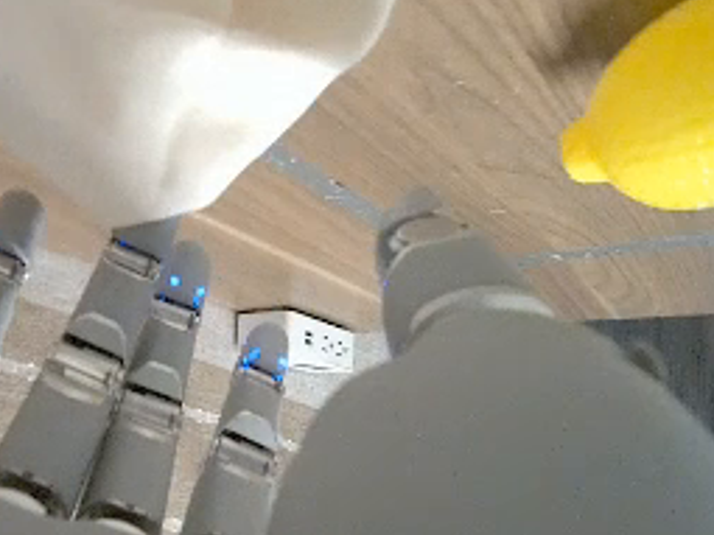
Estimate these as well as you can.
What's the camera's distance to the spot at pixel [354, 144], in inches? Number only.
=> 12.5
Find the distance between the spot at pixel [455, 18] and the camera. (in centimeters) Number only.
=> 23.3
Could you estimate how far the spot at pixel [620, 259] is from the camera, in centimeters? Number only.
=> 48.8
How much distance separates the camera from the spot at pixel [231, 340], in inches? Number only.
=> 26.8
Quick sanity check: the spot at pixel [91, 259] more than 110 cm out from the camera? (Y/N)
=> N
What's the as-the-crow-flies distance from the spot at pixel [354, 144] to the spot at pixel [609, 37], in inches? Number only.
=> 4.3
